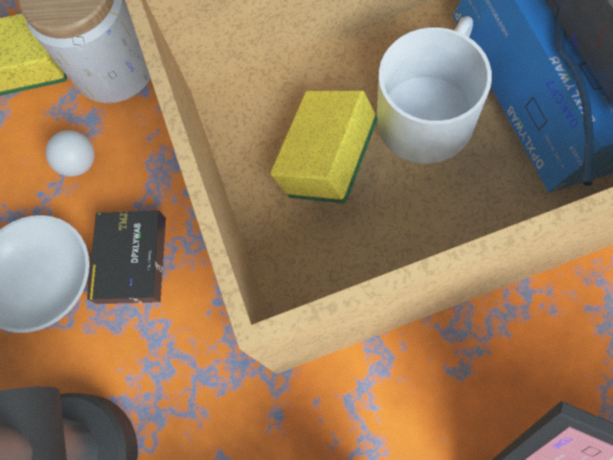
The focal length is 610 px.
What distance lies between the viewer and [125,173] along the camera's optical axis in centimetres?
58.6

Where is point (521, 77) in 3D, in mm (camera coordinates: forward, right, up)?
(518, 183, 130)

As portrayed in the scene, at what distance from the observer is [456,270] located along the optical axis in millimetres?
373

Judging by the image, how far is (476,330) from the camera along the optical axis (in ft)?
1.685

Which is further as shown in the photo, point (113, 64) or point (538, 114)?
point (113, 64)

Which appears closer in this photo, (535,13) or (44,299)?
(535,13)

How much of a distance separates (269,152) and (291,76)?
3.33 inches

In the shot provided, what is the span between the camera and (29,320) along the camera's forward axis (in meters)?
0.537

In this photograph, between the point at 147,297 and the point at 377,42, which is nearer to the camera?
the point at 147,297

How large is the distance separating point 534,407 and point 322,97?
31.5cm

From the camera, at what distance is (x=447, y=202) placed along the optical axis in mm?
547

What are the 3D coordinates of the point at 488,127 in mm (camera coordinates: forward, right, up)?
(567, 169, 95)

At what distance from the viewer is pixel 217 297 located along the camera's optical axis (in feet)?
1.774

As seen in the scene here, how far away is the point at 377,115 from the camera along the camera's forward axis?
0.557m

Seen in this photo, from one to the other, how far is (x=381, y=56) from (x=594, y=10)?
0.719 ft

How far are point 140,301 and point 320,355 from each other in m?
0.166

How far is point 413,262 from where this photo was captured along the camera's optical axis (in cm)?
53.3
